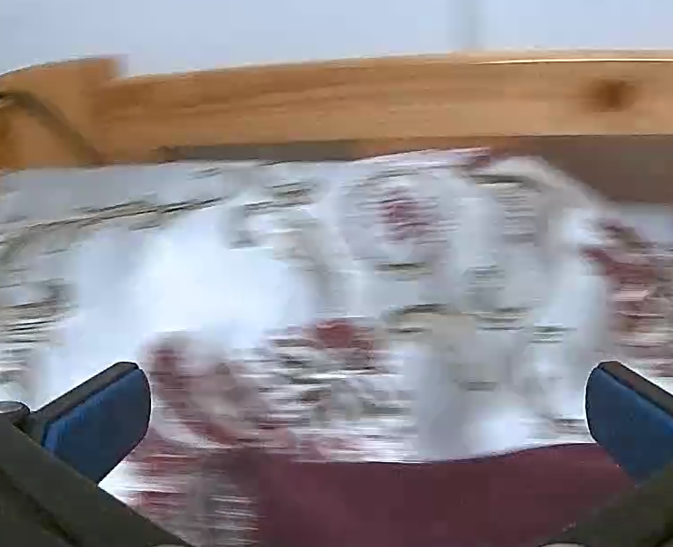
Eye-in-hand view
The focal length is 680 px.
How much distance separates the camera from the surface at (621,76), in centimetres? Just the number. 43.4
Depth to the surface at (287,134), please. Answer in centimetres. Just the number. 51.9
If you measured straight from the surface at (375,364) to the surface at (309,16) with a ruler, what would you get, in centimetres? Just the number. 32.9
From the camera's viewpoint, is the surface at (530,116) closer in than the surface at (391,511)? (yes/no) No.
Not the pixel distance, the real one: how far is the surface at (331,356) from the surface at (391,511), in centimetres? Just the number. 9.7
